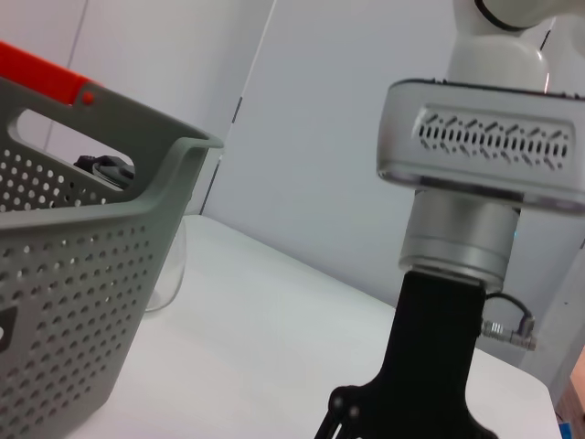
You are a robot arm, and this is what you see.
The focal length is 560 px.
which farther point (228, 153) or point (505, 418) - point (228, 153)
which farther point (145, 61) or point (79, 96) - point (145, 61)
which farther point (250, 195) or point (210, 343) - point (250, 195)
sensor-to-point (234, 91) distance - 86 cm
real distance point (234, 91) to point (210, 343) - 47 cm
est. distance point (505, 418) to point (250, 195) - 50 cm
